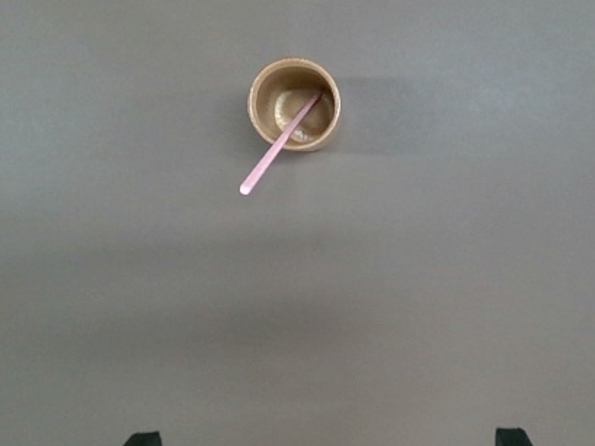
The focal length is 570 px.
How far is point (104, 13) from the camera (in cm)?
60.0
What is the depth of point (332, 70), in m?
0.605
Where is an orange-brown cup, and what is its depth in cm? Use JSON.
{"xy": [287, 83], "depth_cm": 57.0}
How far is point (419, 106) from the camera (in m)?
0.610
